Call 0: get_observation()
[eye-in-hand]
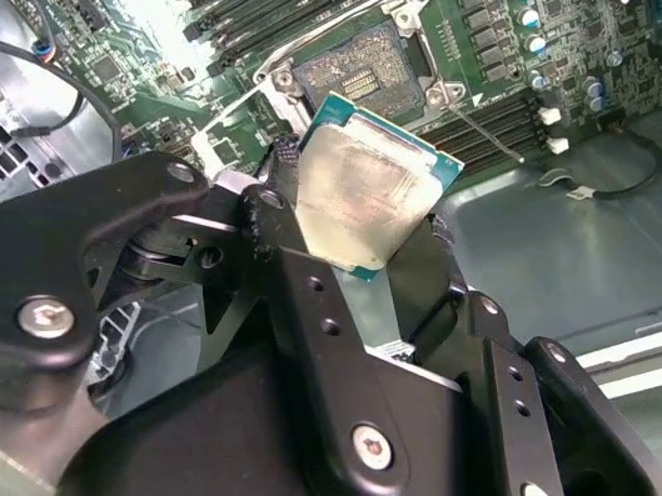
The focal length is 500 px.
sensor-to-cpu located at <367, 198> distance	14.7 cm
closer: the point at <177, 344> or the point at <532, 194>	The point at <532, 194>
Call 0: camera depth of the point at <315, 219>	15.1 cm
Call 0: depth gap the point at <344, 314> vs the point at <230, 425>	2.1 cm
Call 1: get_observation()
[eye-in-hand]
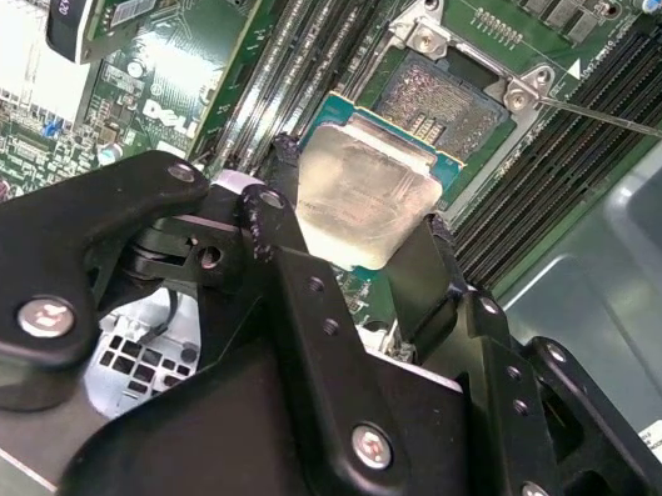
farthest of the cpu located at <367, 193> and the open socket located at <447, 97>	The open socket
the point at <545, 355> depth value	11.1 cm
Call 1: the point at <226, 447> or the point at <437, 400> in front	The point at <226, 447>
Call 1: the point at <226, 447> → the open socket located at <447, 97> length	18.1 cm
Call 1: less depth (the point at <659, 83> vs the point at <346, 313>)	The point at <346, 313>
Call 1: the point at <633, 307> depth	19.6 cm
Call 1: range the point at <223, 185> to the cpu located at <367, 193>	4.5 cm
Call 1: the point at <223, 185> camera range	11.9 cm
